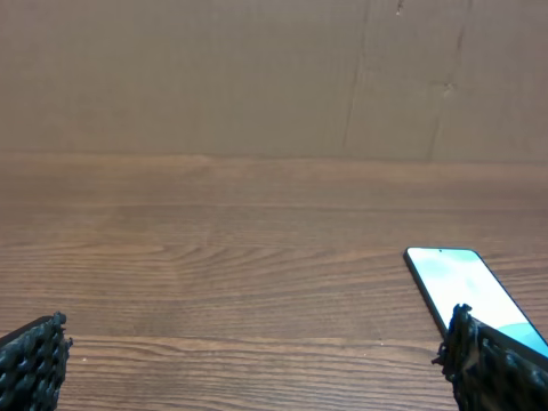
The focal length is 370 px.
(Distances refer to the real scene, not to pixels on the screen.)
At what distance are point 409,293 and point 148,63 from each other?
1.546 ft

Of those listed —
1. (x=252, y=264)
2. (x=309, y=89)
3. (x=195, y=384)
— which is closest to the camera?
(x=195, y=384)

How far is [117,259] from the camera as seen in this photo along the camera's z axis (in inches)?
14.58

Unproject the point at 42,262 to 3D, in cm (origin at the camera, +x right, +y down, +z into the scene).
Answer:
(-23.6, 5.8, 35.8)

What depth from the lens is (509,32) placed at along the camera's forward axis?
1.843 ft

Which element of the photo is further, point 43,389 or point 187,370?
point 187,370

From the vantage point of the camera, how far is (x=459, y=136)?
63.4cm

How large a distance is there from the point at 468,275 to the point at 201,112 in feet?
1.408

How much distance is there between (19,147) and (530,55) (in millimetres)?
820

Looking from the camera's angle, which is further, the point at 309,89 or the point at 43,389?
the point at 309,89

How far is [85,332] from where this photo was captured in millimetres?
290

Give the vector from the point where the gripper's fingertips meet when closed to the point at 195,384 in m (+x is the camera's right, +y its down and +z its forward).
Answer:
(-0.048, 0.094, 0.166)

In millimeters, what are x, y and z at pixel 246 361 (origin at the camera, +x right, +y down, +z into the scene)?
(-22, 118, 281)

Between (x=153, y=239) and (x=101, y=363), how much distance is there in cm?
16.1

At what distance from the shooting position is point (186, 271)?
1.195 ft

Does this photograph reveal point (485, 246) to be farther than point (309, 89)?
No

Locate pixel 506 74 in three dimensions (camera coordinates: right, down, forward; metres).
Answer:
(0.352, -0.199, 0.591)

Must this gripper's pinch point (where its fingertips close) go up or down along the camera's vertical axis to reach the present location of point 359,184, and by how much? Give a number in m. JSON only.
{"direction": "up", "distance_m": 0.065}

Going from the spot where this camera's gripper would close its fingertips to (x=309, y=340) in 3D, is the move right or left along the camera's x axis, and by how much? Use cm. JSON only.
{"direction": "right", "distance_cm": 3.7}

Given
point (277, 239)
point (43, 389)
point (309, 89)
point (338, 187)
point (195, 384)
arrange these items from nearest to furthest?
point (43, 389)
point (195, 384)
point (277, 239)
point (338, 187)
point (309, 89)

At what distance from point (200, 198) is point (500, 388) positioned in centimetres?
43.7

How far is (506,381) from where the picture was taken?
8.1 centimetres

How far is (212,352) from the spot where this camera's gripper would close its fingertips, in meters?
0.210

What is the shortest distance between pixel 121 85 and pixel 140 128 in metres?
0.072

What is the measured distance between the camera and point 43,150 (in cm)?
59.8

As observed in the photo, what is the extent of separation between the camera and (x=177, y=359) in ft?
0.909

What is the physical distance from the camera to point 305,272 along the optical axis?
376 mm
